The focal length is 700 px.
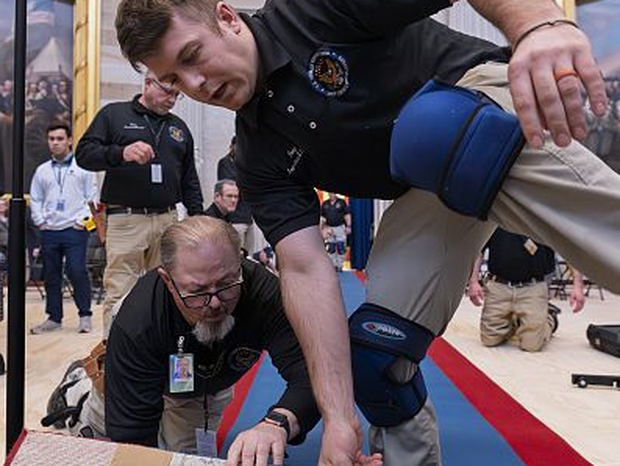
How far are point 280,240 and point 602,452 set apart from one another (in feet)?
5.07

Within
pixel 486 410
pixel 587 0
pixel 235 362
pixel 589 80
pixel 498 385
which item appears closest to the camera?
pixel 589 80

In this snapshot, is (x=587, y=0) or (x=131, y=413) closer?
(x=131, y=413)

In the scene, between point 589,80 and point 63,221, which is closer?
point 589,80

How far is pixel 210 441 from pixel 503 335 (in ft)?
11.7

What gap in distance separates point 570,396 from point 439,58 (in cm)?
235

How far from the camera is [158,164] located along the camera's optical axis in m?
3.92

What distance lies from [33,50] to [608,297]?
7635 mm

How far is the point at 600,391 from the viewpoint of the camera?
3.31 m

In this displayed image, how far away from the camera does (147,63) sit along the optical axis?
138 cm

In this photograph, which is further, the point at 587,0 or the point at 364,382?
the point at 587,0

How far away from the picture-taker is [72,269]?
17.0 ft

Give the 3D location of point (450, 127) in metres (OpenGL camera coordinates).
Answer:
(0.20, 0.15, -1.00)

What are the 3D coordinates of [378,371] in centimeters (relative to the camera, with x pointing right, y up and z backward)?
(16, -32, -160)

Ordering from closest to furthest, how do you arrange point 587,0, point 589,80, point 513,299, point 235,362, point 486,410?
point 589,80 → point 235,362 → point 486,410 → point 513,299 → point 587,0

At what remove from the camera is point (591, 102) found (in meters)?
0.85

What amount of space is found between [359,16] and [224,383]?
1257 mm

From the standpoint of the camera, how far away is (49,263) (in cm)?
520

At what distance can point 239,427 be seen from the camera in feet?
8.44

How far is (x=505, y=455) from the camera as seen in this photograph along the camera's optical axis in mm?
2298

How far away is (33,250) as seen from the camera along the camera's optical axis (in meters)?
8.22

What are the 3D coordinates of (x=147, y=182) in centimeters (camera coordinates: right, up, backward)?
(-91, 29, -392)

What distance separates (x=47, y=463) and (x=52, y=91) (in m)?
8.95
